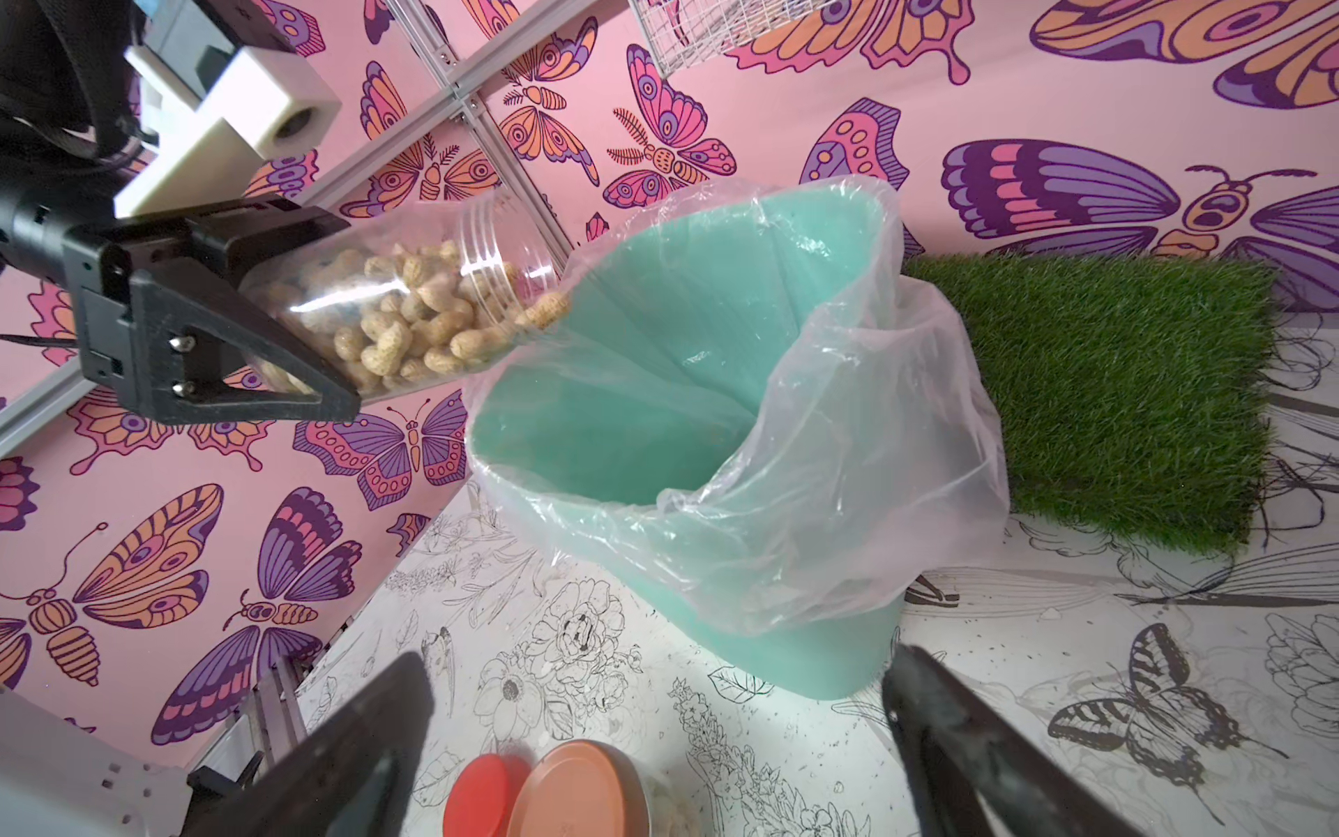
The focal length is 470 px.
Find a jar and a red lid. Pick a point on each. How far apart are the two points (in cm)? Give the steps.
Jar: at (411, 298), depth ~ 19.3 cm
Red lid: at (481, 800), depth ~ 37.9 cm
Offset across the image ~ 33.9 cm
Depth offset = 37.9 - 19.3 = 18.6 cm
Total distance = sqrt(offset across the image**2 + depth offset**2) = sqrt(33.9**2 + 18.6**2) = 38.7 cm
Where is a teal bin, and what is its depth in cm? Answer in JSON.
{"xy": [713, 437], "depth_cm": 40.1}
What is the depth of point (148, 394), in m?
0.188
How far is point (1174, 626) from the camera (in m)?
0.278
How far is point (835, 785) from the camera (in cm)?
30.5
